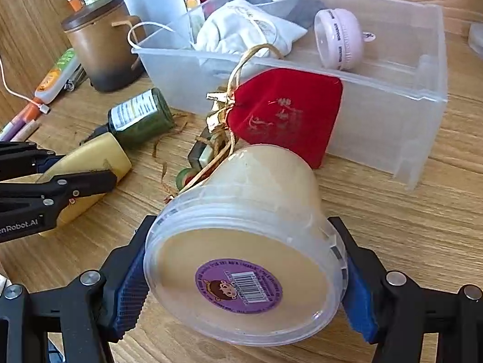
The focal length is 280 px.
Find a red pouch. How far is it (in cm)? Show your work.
Pixel: (285, 108)
Edge pixels: (234, 94), (333, 126)
Size in pixels = sqrt((333 - 234)^2 + (126 - 94)^2) = 104 px
Real size: about 6.4 cm
Distance = focal length * real size / size in pixels = 280 * 6.4 / 104 = 17.2 cm
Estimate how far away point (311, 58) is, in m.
0.299
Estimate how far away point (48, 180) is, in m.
0.178
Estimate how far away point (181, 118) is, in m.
0.274
